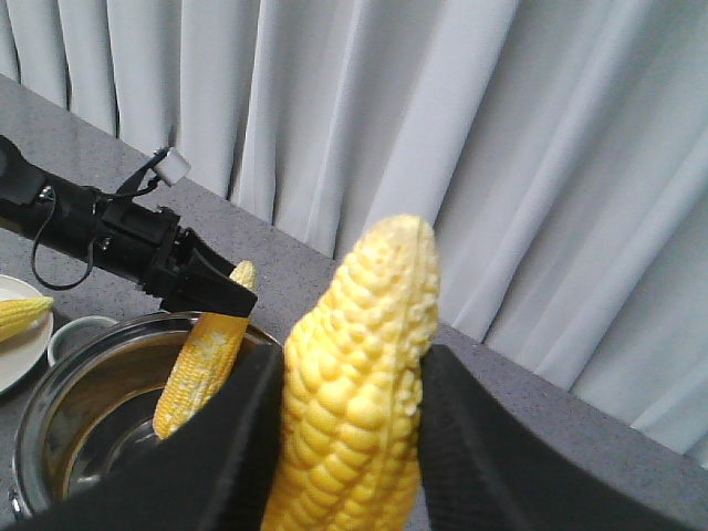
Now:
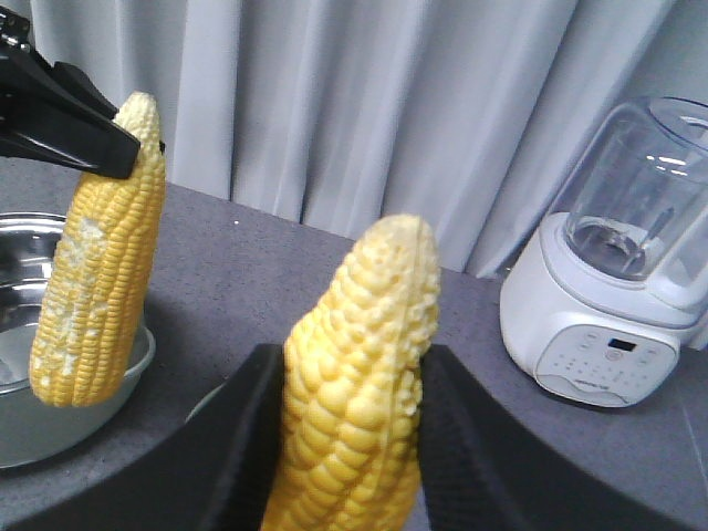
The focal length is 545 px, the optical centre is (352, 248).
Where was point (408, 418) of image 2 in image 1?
on the gripper
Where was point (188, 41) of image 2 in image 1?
[409, 137]
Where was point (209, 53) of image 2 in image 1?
[429, 153]
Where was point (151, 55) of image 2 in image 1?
[363, 143]
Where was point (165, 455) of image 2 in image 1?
on the gripper
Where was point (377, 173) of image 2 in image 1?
[600, 317]
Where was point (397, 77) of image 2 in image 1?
[662, 221]
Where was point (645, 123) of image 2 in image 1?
out of view
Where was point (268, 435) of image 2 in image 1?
on the gripper
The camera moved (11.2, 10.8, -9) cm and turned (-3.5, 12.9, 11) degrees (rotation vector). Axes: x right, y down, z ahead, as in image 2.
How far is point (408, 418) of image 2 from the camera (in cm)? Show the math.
Match in image 1: it moves with the camera, so can't triangulate
Estimated depth ≈ 8.6 cm
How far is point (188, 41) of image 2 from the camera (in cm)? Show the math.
Match in image 1: (409, 137)
Lens distortion: small
Corrected for the turn = (409, 137) rotated by (3.5, -12.9, -11) degrees = (260, 104)
Disparity in x = 260 - 188 = 72 px
Pixels from centre = 260 - 352 = -92 px
Depth = (focal length * move right - pixels from centre * move ahead) / disparity = (545 * 11.2 - (-92) * (-9)) / 72 = (6104 - 828) / 72 = 5276 / 72 = 73.3 cm
